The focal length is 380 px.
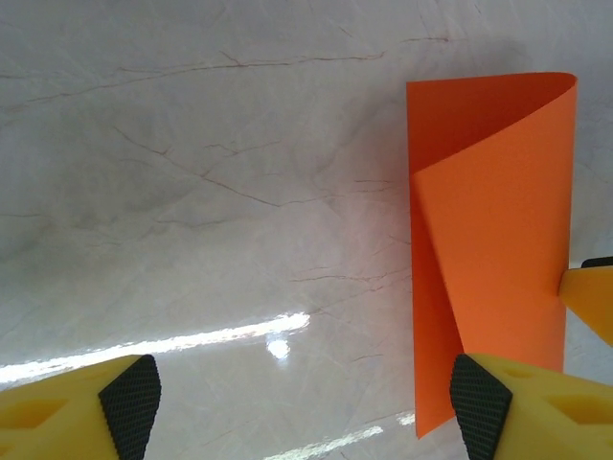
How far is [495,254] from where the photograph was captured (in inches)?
6.00

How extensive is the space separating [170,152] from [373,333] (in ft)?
0.401

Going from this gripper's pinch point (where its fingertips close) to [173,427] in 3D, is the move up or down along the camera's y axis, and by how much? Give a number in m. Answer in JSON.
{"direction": "down", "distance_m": 0.041}

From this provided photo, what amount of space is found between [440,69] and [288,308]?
0.124 metres

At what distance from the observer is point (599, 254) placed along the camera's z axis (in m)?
0.264

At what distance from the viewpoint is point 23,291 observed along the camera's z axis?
0.368 feet

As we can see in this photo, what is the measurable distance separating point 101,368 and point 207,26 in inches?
4.10

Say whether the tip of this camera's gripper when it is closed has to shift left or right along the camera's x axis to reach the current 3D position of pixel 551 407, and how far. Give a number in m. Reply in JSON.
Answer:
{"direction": "right", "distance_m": 0.042}

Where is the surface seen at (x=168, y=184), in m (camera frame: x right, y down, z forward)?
(-0.044, -0.016, 0.125)

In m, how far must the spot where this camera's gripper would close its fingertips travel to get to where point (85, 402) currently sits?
0.048

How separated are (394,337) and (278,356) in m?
0.063

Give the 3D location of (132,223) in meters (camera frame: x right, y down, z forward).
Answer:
(-0.055, -0.002, 0.122)

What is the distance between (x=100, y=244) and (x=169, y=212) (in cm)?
2.4

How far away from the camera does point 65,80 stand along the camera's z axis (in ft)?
0.348

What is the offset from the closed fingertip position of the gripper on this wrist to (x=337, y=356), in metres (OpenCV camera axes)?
(0.016, 0.023, 0.081)

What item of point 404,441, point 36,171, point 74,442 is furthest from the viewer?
point 404,441

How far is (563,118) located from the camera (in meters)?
0.153

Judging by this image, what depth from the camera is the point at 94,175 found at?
0.375ft

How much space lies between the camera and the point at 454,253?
0.466 ft

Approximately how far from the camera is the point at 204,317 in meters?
0.140

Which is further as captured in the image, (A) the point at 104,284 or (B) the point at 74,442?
(A) the point at 104,284

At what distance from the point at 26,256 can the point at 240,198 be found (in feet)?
0.224

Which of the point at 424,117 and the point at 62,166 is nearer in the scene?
the point at 62,166

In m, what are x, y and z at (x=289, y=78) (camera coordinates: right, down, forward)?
(-0.004, -0.055, 0.136)

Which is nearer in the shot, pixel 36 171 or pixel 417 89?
pixel 36 171

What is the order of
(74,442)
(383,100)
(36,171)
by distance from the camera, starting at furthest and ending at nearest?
(383,100) → (36,171) → (74,442)

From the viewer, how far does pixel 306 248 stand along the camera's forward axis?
6.07 inches
